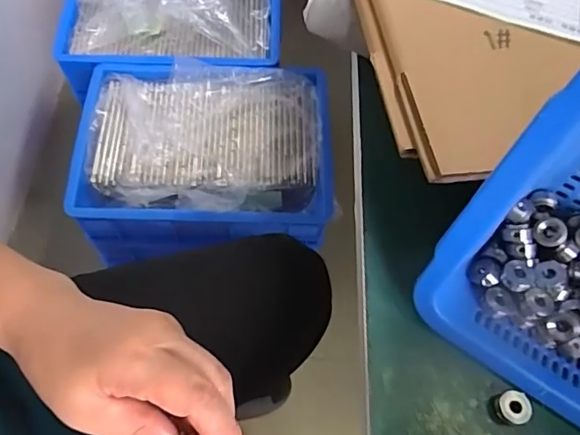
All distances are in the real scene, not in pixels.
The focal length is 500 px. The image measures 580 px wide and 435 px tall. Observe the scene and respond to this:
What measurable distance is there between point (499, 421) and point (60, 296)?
28.9 centimetres

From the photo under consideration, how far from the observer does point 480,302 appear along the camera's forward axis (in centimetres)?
35.6

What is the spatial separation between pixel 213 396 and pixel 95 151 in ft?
2.109

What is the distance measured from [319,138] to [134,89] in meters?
0.327

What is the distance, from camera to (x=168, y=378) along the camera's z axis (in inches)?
9.52

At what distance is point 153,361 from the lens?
244mm

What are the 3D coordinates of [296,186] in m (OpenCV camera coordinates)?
(0.010, -0.049, 0.794)

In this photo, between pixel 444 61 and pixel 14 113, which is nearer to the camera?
pixel 444 61

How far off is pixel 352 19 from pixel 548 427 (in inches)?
13.32

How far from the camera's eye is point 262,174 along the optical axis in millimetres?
797

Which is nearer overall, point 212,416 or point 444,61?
point 212,416

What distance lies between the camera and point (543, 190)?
35.9 centimetres

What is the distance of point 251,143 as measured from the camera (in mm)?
815

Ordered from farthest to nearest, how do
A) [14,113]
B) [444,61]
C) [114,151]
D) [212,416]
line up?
[14,113] > [114,151] > [444,61] > [212,416]

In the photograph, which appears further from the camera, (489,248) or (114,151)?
(114,151)

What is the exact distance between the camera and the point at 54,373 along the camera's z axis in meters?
0.251

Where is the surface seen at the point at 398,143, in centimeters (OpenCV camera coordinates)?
(7.6, -5.2, 35.5)

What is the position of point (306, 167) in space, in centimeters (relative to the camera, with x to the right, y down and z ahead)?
(2.5, -7.9, 79.2)

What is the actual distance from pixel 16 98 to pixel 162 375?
1.248m

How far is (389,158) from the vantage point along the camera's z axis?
1.613ft

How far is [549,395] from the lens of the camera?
33.2 cm

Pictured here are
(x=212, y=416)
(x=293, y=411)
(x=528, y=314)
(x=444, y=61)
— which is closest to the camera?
(x=212, y=416)

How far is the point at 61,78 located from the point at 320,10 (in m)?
1.098
